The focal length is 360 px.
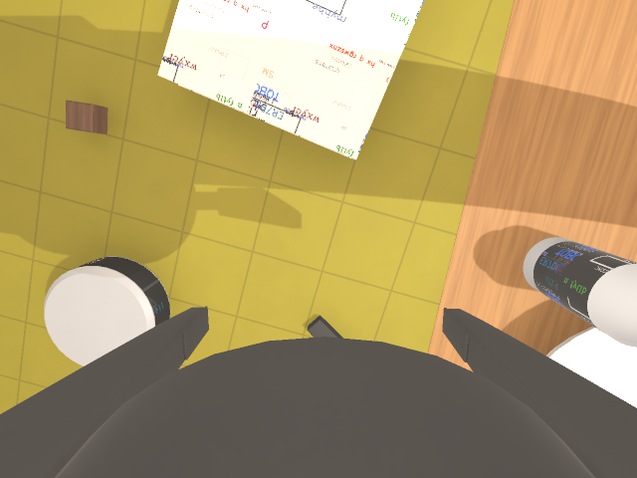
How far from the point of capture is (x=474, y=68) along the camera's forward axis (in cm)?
25.5

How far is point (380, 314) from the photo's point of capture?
0.30 metres

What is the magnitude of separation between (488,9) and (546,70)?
59 millimetres

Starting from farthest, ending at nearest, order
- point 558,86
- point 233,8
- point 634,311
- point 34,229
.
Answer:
1. point 34,229
2. point 558,86
3. point 233,8
4. point 634,311

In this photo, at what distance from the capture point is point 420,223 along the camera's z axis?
11.02 inches

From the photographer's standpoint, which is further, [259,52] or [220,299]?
[220,299]

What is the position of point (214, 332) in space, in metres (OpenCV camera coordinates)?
(-0.087, 0.078, 0.306)

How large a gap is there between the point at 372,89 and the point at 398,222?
10.0 centimetres

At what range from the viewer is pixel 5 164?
283mm

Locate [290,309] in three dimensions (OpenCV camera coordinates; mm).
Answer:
(-23, 58, 299)

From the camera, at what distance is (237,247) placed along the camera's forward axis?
29.0 cm

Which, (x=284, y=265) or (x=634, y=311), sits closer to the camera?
(x=634, y=311)

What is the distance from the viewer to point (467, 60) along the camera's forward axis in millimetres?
255

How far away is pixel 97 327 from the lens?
270mm

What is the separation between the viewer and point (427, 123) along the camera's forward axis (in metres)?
0.26

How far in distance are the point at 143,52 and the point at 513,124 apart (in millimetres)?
270

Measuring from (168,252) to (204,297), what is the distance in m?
0.05

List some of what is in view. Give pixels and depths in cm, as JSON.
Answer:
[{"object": "can", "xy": [103, 307], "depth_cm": 26.7}, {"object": "cube", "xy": [86, 117], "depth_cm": 25.4}, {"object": "bottle", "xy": [587, 285], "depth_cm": 21.4}]
